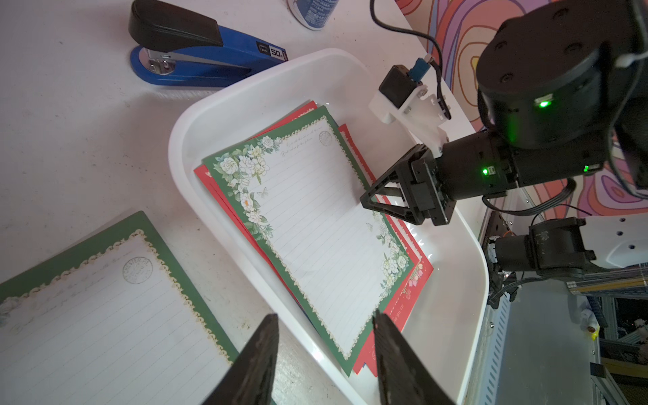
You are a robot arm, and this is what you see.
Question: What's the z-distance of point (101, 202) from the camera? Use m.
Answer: 0.181 m

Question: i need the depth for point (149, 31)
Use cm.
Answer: 18.3 cm

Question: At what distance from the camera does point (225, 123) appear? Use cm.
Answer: 20.3 cm

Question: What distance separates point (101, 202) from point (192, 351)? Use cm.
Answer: 13.4 cm

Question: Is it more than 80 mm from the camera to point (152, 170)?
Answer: yes

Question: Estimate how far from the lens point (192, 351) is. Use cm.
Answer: 18.5 cm

